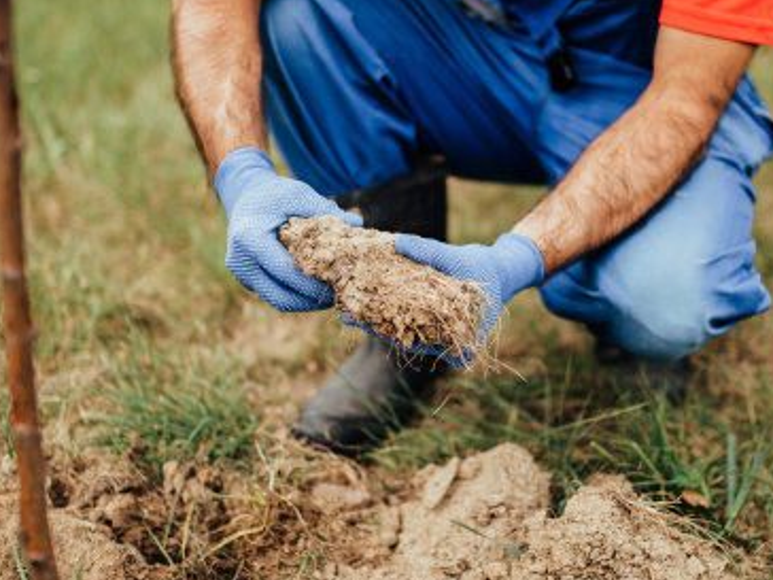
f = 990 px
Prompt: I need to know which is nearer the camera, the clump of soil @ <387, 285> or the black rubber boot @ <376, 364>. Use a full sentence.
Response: Of the clump of soil @ <387, 285> and the black rubber boot @ <376, 364>, the one in front from the camera's view is the clump of soil.

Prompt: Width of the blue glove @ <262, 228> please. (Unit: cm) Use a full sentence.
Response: For the blue glove @ <262, 228>, the width is 12.1 centimeters.

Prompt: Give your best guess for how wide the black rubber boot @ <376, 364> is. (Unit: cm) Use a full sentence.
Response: The black rubber boot @ <376, 364> has a width of 10.9 centimeters.

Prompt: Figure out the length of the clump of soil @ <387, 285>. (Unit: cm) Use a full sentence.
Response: The estimated length of the clump of soil @ <387, 285> is 20.8 centimeters.

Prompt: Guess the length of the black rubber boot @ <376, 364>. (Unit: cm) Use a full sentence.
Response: Tip to tip, the black rubber boot @ <376, 364> measures about 38.9 centimeters.

